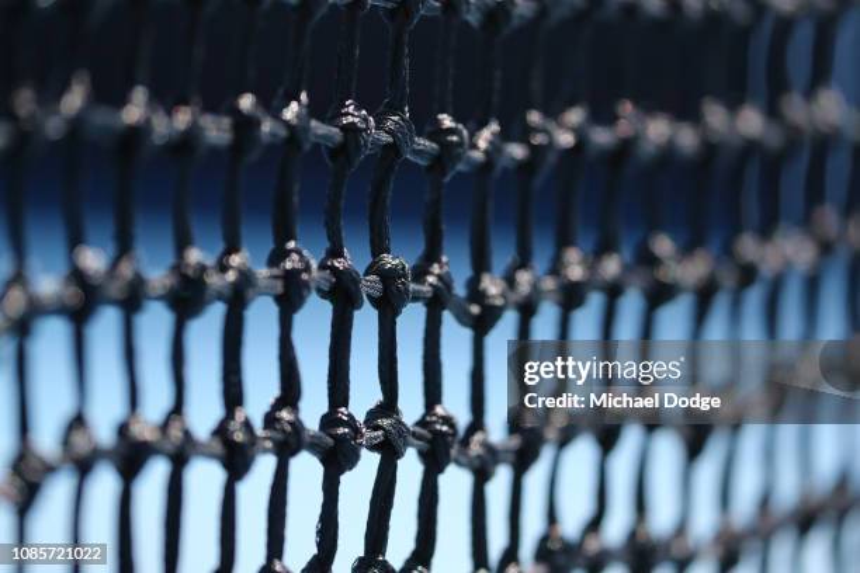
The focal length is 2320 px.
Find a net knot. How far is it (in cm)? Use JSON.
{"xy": [85, 280], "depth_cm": 55.7}
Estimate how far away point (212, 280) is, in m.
0.60
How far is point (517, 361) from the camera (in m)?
0.72
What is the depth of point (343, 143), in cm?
63.8
